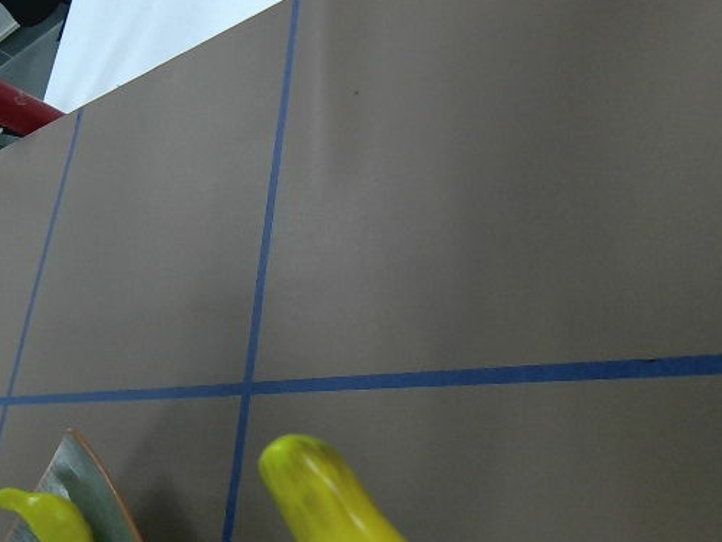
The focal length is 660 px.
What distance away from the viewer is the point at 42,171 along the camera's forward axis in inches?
35.86

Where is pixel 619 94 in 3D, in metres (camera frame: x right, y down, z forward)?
(0.160, -0.110, 0.413)

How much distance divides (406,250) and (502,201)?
7.8 cm

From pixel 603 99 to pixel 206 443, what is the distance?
1.294 feet

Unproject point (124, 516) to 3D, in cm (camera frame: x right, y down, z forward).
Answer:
(-17.3, 18.0, 48.6)

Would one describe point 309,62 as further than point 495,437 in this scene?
Yes

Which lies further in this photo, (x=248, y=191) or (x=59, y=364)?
(x=59, y=364)

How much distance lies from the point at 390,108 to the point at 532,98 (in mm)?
124

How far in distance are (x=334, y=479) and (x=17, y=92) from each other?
1091mm

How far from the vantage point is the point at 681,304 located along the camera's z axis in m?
0.355

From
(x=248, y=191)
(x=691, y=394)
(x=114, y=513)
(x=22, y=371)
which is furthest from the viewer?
(x=22, y=371)

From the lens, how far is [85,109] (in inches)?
35.06

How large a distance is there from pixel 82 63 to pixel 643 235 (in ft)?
3.734

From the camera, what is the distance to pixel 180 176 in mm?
691

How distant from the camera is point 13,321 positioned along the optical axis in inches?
32.43

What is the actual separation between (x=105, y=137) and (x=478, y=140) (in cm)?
54.6

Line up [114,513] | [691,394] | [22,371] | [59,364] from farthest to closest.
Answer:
[22,371] → [59,364] → [114,513] → [691,394]

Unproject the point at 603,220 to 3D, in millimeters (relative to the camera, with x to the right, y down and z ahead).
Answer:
(143, -30, 394)

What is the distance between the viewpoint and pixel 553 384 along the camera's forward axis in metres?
0.383

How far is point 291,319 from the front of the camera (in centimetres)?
52.7

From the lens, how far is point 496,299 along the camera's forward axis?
16.60 inches

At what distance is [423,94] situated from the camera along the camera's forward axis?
51.5 cm
